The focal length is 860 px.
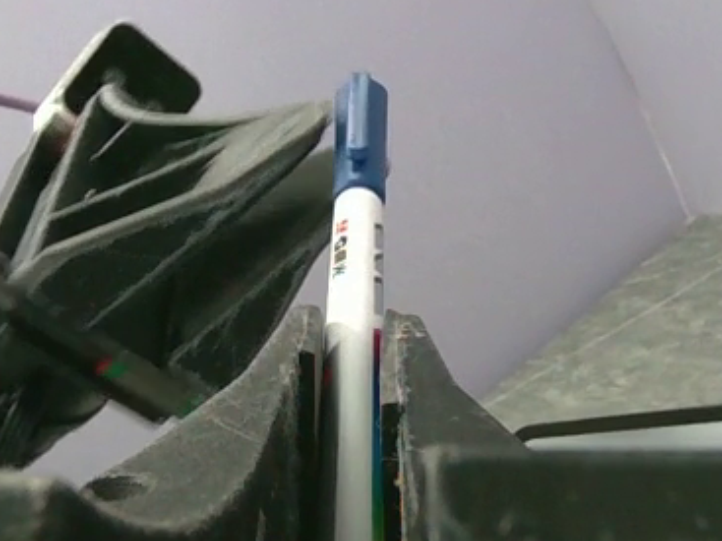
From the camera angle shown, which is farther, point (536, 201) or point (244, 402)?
point (536, 201)

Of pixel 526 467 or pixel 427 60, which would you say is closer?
pixel 526 467

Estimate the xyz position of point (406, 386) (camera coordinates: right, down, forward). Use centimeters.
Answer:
(0.6, 1.5, 10.9)

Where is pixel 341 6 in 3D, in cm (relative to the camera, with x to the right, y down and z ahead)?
(-1.8, -24.7, 79.1)

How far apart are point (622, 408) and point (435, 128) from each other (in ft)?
1.056

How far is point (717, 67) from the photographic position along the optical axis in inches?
31.52

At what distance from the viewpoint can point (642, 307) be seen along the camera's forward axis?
80.9 centimetres

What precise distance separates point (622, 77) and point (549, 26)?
106mm

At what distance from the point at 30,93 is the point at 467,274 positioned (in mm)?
428

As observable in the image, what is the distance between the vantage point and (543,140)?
0.879 meters

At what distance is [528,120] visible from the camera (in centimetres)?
87.2

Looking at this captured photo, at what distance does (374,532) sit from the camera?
0.366 ft

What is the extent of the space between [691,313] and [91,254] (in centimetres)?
65.4

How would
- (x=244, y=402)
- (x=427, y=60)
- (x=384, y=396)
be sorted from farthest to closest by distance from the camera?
(x=427, y=60)
(x=384, y=396)
(x=244, y=402)

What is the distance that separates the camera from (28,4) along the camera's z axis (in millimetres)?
692

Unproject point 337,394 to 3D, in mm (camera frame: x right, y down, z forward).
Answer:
(-3, 19, 130)

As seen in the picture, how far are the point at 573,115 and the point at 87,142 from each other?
28.45 inches

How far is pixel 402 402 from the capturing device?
0.104m

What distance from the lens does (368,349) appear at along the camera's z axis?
14.0cm

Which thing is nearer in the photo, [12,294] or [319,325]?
[319,325]

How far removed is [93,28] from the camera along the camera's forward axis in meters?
0.710

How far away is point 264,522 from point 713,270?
787 mm

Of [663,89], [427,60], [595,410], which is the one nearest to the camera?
[595,410]
